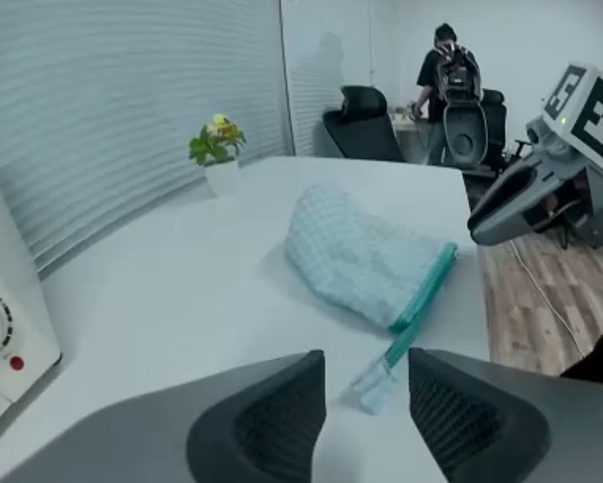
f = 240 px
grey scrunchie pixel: not found
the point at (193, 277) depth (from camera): 28.5 cm
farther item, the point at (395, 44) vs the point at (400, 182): the point at (395, 44)
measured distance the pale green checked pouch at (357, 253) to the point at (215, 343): 16.0 cm
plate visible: no
